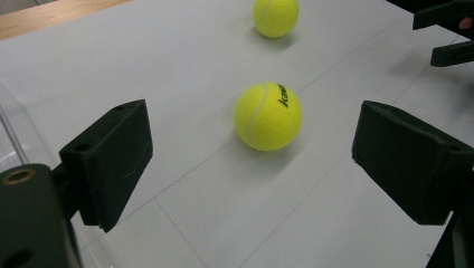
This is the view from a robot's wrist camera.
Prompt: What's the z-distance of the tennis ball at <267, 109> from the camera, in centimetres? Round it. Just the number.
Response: 21

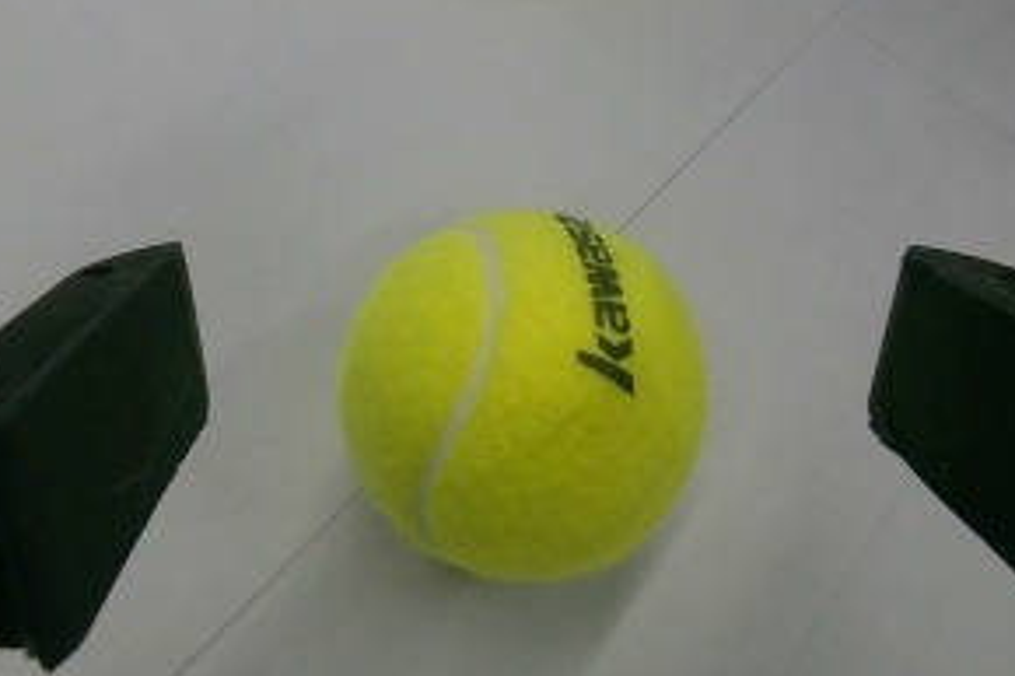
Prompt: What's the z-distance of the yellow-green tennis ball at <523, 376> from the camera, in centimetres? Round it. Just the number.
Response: 11

